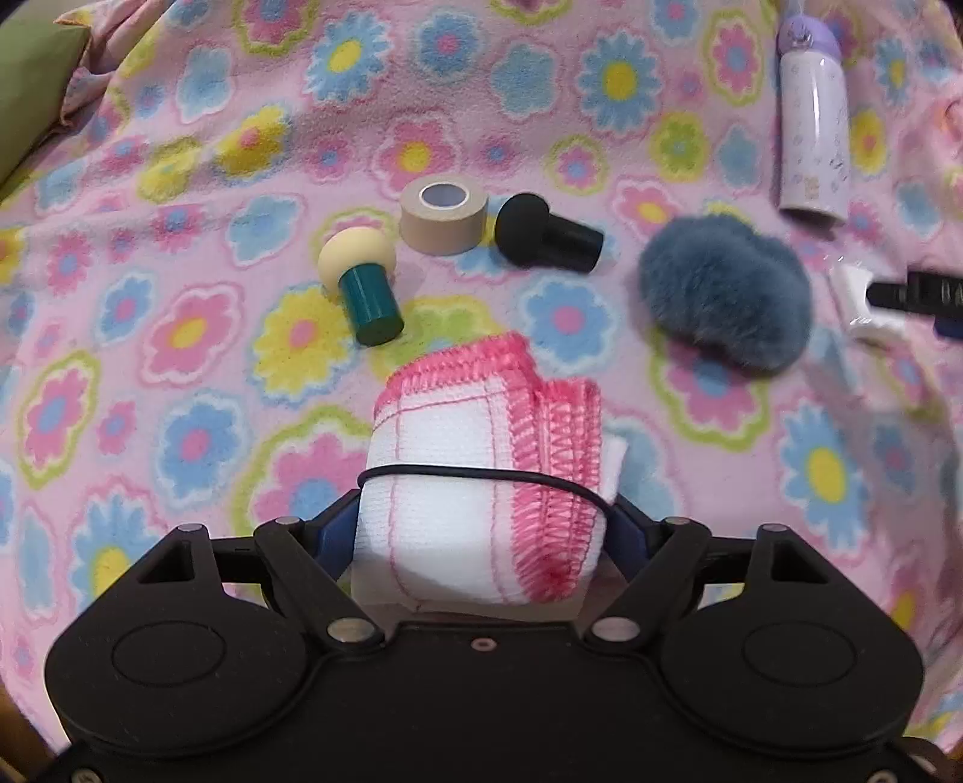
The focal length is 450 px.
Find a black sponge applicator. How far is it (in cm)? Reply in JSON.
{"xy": [545, 232], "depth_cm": 21.7}
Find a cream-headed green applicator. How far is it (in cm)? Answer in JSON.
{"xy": [362, 283], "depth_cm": 19.1}
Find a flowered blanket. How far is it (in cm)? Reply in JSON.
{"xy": [181, 374], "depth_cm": 18.0}
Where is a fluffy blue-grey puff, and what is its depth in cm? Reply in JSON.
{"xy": [726, 293], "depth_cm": 16.4}
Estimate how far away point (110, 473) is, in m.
0.149
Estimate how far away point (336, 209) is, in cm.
24.7
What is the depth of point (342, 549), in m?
0.111
